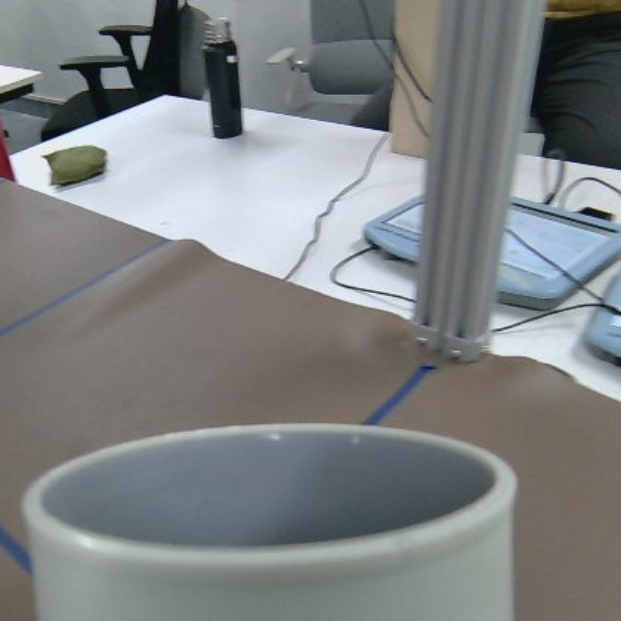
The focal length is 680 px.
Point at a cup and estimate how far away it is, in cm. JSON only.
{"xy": [274, 606], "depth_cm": 11.1}
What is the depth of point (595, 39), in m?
1.344
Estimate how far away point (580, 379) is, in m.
0.726
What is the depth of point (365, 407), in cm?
57.9
